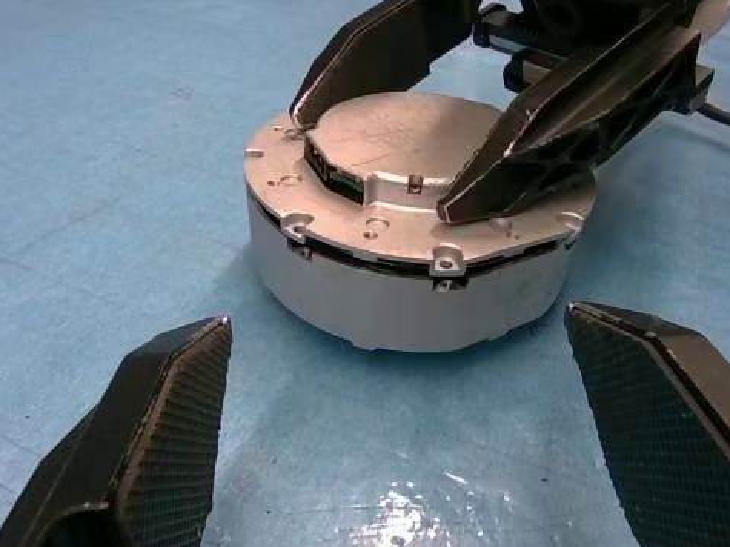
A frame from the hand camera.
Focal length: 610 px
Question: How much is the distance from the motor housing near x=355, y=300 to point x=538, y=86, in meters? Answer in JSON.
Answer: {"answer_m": 0.062}

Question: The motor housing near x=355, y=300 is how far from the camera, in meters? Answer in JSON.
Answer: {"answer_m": 0.133}

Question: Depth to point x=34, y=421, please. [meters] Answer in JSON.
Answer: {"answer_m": 0.130}

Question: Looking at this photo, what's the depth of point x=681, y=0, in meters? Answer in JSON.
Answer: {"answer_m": 0.144}

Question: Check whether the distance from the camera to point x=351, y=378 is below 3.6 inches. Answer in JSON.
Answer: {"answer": false}

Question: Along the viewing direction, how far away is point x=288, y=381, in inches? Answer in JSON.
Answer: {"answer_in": 5.6}

